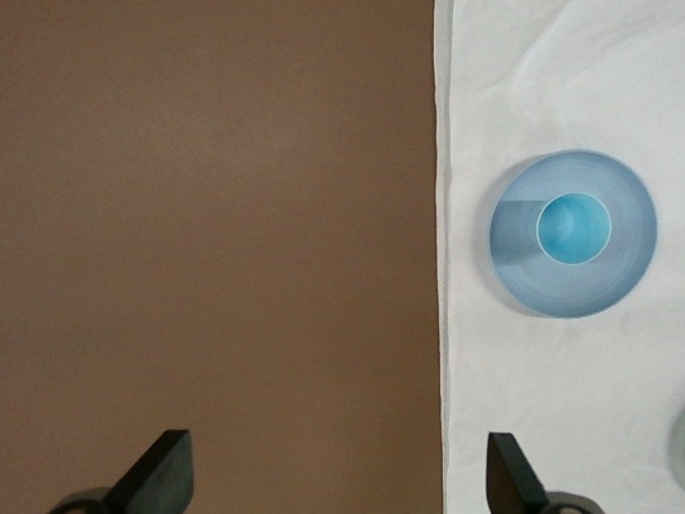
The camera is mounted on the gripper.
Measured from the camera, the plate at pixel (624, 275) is 0.591 meters away.
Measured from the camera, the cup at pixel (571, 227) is 0.586 meters away.
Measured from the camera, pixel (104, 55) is 0.607 meters away.
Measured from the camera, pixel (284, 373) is 0.643 meters away.
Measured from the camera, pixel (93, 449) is 0.674 meters away.
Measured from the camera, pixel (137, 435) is 0.667 meters away.
